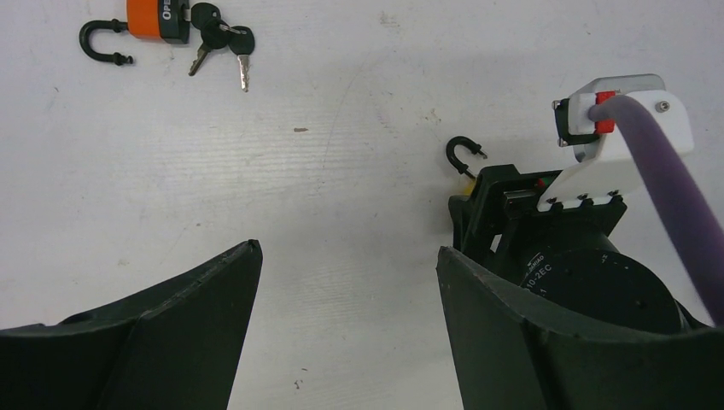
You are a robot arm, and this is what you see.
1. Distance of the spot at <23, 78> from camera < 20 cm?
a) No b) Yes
a)
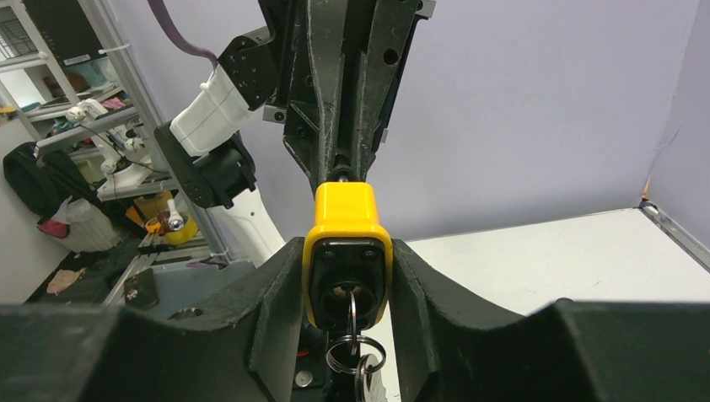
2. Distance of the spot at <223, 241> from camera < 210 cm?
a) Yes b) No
a)
